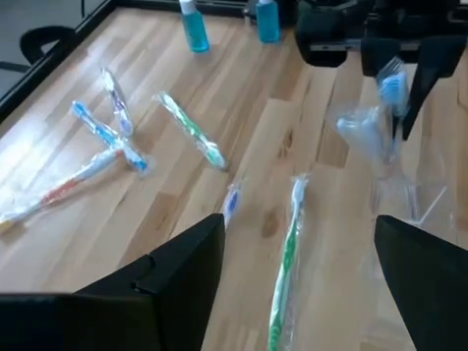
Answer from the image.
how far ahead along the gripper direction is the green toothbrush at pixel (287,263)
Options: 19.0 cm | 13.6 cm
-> 19.0 cm
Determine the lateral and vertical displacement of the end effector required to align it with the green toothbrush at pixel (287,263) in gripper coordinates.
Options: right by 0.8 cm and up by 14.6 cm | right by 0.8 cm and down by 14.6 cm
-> right by 0.8 cm and down by 14.6 cm
